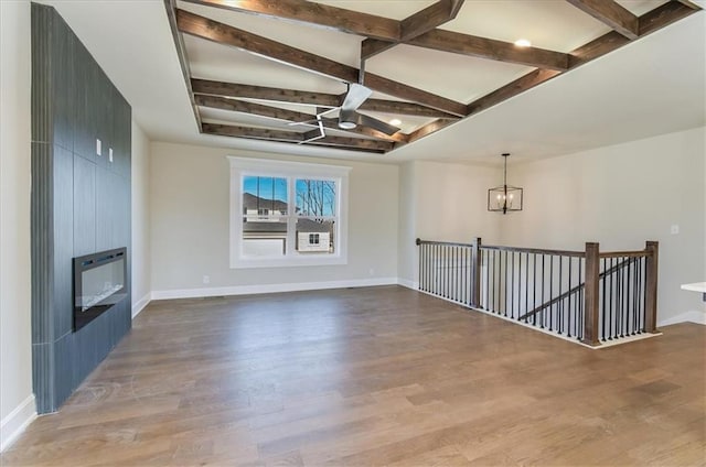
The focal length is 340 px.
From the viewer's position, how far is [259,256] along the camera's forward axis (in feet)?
19.8

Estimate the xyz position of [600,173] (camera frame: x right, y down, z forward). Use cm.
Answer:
(391, -95, 537)

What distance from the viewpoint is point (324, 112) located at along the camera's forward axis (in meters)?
3.58

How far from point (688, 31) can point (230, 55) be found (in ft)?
10.9

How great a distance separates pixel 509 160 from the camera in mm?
6402

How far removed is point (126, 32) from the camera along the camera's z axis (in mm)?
2309

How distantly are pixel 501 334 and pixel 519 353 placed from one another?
554mm

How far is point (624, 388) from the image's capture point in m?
2.55

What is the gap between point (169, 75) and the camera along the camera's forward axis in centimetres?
292

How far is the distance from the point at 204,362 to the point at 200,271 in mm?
2949

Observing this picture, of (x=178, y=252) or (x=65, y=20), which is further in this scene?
(x=178, y=252)

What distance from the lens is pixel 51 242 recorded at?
2145 mm

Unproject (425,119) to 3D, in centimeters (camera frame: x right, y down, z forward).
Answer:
(98, -155, 462)

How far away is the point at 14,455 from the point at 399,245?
5906mm

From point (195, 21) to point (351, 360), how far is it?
2.89 metres

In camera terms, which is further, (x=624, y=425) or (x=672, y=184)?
(x=672, y=184)

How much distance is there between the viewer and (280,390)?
2.48 meters

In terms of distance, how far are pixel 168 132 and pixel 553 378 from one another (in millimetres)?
5294

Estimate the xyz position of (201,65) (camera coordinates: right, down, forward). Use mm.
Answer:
(-1383, -1534, 3102)

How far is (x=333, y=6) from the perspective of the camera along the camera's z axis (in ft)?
7.42

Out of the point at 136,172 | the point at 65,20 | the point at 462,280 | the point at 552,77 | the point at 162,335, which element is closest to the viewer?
the point at 65,20

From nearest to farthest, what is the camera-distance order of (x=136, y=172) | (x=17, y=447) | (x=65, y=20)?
(x=17, y=447), (x=65, y=20), (x=136, y=172)

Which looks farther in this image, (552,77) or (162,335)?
(162,335)
